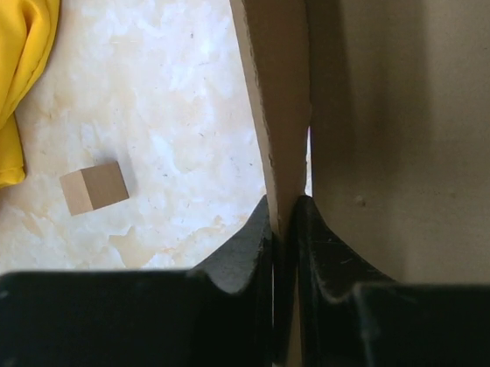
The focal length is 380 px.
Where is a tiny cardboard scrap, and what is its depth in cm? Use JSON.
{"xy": [94, 187], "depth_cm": 22.0}
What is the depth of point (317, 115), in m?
0.163
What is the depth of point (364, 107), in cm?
15.4
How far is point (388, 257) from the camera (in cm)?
16.2
